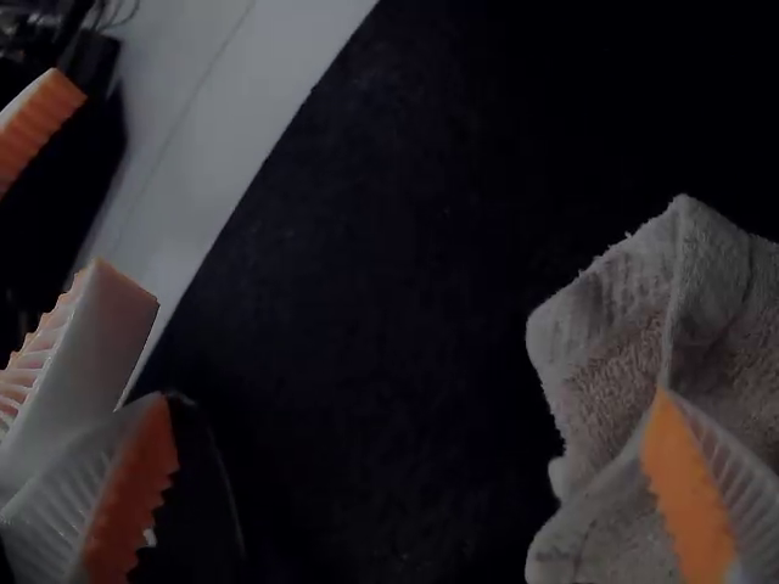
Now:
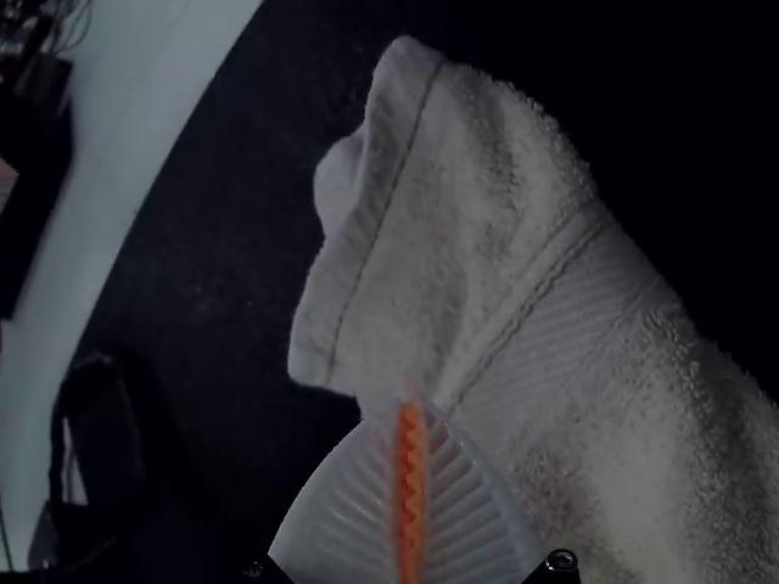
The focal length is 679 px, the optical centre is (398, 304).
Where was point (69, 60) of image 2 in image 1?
[118, 38]
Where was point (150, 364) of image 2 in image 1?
[245, 414]
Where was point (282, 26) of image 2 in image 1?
[409, 28]
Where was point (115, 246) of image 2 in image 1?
[186, 259]
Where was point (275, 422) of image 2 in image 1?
[423, 513]
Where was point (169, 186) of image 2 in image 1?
[264, 205]
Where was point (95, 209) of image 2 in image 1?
[158, 212]
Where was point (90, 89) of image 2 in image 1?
[145, 72]
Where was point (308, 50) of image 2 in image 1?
[449, 63]
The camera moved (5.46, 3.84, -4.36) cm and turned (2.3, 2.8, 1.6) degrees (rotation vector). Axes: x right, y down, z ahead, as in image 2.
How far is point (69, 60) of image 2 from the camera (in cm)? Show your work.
Match in image 1: (118, 38)
Lens distortion: too large to triangulate
Estimated depth ≈ 87.7 cm
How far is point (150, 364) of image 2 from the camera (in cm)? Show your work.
Match in image 1: (245, 414)
Lens distortion: too large to triangulate
Estimated depth ≈ 38.6 cm
